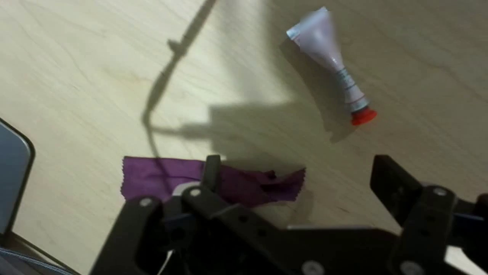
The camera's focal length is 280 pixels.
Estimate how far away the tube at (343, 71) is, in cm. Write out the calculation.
True size ≈ 8.1 cm
Endpoints: (304, 18), (375, 115)
Size in pixels = √((375 - 304)² + (115 - 18)²) = 120 px
Distance from the camera = focal length · true size / size in pixels = 280 · 8.1 / 120 = 18.9 cm
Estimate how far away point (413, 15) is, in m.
0.174
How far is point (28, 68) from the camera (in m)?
0.265
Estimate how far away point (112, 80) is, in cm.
24.7
